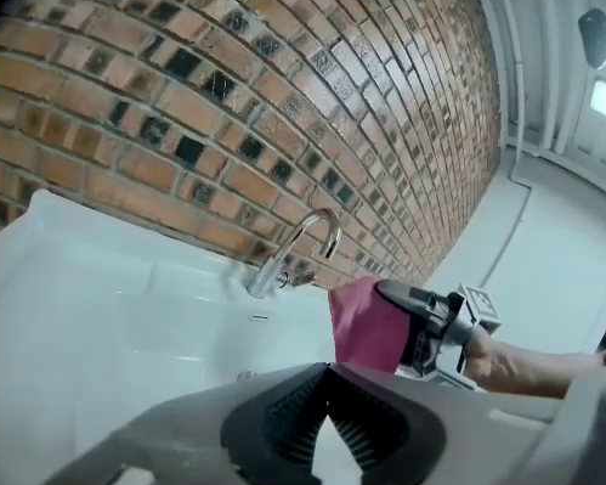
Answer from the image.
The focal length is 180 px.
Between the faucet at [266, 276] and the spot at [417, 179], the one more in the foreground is the faucet at [266, 276].
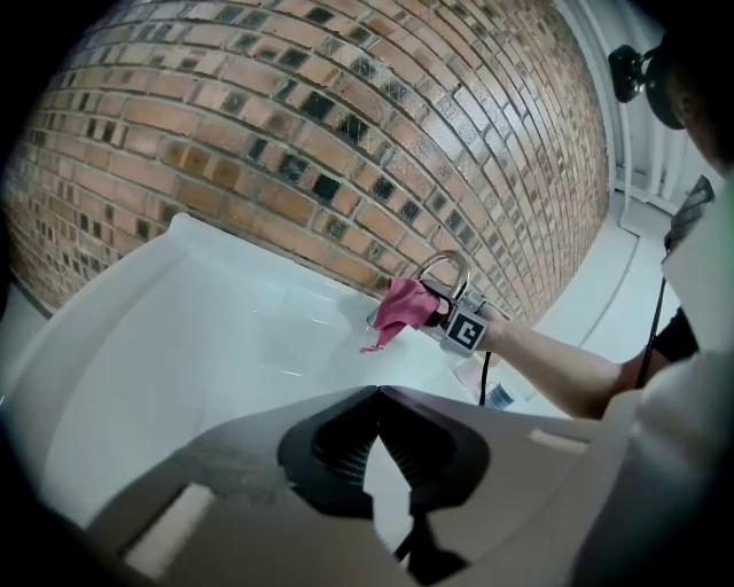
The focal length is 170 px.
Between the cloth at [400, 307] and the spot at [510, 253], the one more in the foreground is the cloth at [400, 307].
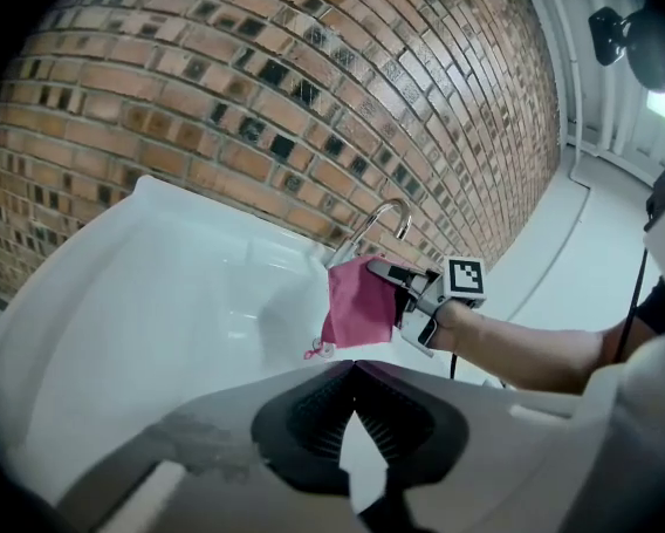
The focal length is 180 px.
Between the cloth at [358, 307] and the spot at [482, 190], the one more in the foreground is the cloth at [358, 307].
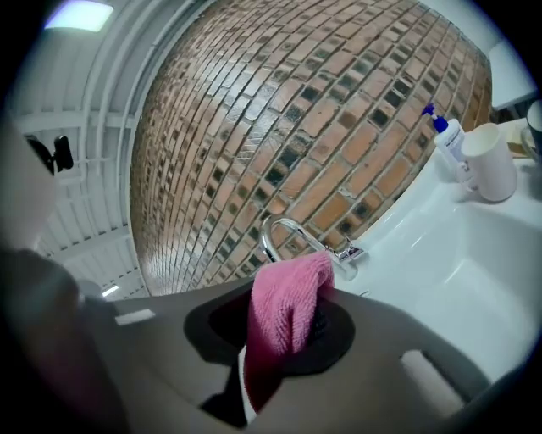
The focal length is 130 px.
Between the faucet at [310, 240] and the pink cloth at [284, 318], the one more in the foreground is the pink cloth.
